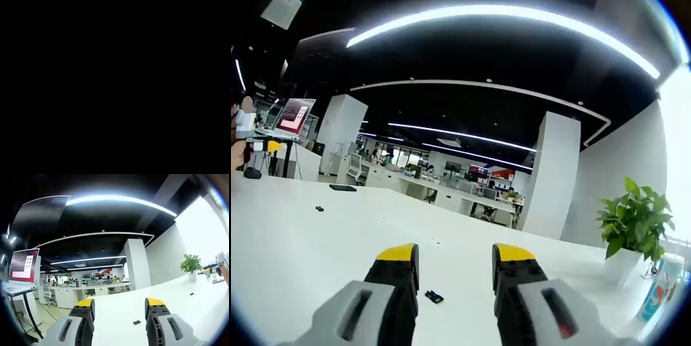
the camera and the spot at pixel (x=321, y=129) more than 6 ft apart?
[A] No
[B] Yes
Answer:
[B]
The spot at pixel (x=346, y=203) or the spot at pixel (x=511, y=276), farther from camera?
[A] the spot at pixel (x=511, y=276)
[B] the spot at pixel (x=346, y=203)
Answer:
[B]
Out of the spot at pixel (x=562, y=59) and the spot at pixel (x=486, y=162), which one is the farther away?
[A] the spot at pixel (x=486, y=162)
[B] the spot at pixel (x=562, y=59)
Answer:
[A]
